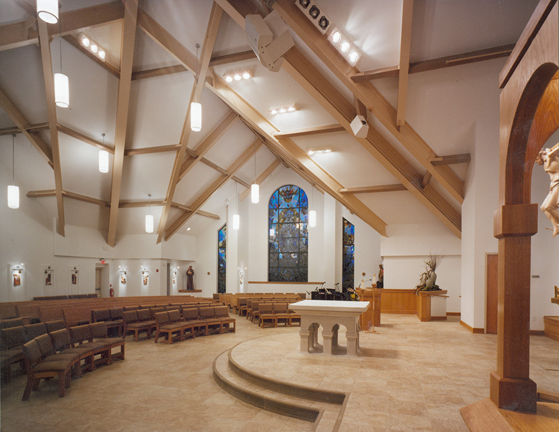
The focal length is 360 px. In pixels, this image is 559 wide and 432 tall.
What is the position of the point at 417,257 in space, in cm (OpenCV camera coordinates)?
(415, 124, 1092)

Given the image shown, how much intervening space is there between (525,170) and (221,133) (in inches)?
380

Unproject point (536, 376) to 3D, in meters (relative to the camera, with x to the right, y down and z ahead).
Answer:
(2.86, 1.79, 4.04)

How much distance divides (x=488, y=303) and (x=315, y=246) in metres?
9.63

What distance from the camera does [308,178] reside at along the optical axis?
15.3m

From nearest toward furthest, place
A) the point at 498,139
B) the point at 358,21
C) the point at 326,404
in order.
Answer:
the point at 326,404 → the point at 358,21 → the point at 498,139

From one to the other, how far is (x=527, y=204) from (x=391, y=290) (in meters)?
9.22

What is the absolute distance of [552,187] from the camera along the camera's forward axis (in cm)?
214

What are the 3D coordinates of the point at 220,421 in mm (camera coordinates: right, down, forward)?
(-585, 2056, 3625)

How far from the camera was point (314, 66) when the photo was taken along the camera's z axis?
22.1ft

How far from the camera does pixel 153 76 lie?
8391mm

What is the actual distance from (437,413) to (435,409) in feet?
0.34

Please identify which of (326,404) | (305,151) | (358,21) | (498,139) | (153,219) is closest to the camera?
(326,404)

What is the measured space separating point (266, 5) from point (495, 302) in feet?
21.5

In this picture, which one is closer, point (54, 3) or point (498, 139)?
point (54, 3)

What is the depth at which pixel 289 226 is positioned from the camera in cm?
1695

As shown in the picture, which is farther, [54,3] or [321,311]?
[321,311]

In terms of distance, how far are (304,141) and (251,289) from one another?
966cm

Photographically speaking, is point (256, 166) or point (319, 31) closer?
point (319, 31)

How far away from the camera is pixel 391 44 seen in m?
5.30

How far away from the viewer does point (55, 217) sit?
11258mm

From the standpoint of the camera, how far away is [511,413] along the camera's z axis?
6.71ft

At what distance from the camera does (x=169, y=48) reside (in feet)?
24.4
